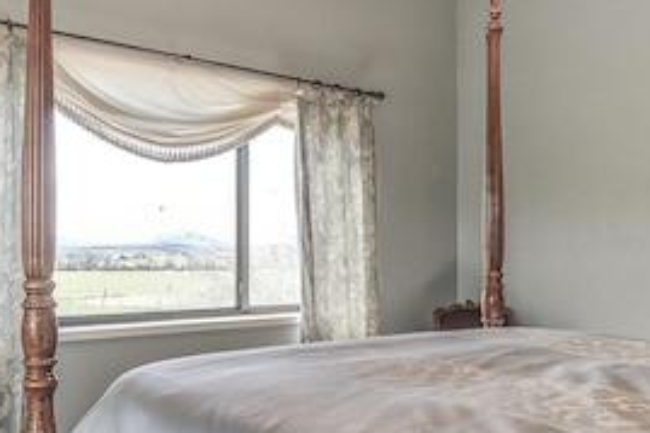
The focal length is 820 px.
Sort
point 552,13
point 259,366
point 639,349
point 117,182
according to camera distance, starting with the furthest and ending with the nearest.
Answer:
point 552,13 > point 117,182 > point 639,349 > point 259,366

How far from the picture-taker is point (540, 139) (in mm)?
4400

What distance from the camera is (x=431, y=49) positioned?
4690 millimetres

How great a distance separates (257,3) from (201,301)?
57.7 inches

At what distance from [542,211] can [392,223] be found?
747 millimetres

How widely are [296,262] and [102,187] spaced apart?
1.11 meters

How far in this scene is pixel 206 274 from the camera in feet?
12.9

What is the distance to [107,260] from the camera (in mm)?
3563

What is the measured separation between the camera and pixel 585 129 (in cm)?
421

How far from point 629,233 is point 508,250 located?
0.67m

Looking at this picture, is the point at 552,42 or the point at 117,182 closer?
the point at 117,182

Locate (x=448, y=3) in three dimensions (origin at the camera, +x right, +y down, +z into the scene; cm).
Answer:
(66, -119, 478)

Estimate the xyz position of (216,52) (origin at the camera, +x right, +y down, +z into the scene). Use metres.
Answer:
(-0.52, -0.77, 3.83)

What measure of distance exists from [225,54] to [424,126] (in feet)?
4.25

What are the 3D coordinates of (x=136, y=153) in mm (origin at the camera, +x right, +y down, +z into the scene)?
(-834, -276, 3517)

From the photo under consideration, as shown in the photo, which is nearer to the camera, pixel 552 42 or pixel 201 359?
pixel 201 359

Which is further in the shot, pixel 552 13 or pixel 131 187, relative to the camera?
pixel 552 13

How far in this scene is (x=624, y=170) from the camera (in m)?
4.06

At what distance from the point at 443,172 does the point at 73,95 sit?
223cm

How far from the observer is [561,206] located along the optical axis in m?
4.30

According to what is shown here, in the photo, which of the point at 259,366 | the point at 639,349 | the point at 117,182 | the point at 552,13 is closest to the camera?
the point at 259,366

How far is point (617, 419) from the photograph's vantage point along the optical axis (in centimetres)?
138

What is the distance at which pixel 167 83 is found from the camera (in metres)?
3.61
